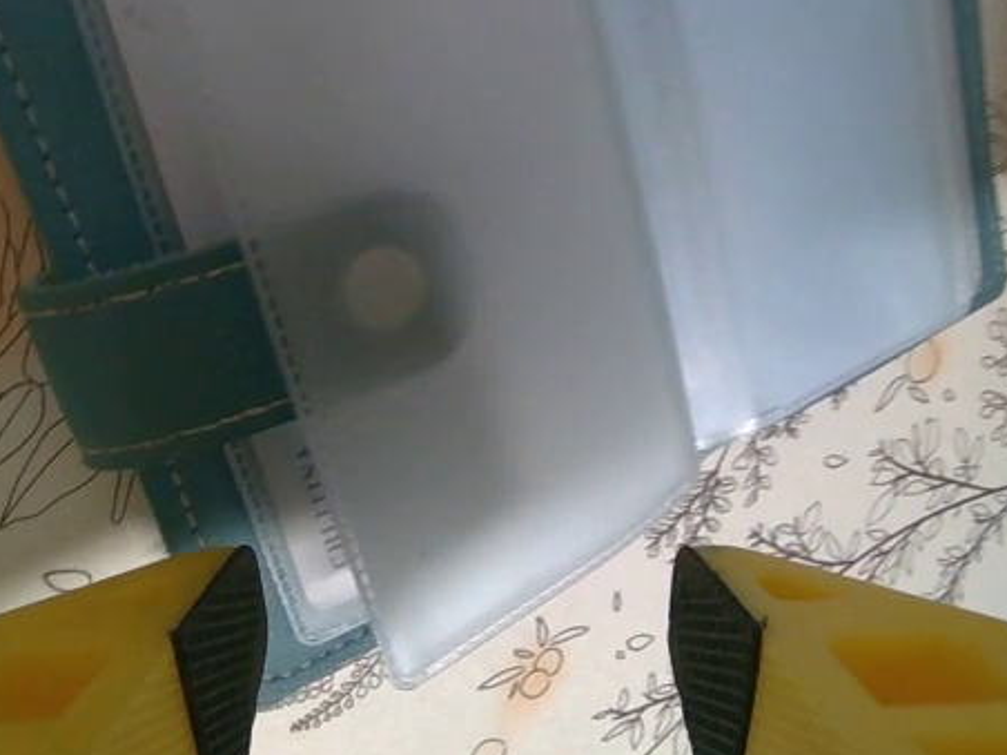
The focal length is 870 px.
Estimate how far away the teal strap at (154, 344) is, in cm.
9.6
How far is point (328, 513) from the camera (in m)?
0.108
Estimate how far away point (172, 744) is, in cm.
6.8
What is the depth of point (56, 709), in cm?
7.0
